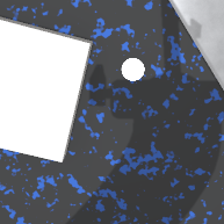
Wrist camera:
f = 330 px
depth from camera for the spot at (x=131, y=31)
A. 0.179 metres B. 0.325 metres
B
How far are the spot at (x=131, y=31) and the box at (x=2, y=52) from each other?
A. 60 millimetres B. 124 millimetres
B
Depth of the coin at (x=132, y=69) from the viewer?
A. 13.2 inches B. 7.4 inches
A
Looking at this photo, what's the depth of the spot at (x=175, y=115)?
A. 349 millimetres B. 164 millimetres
A
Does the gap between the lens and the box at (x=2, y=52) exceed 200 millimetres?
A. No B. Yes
B
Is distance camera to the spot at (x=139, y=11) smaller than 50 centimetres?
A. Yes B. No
A
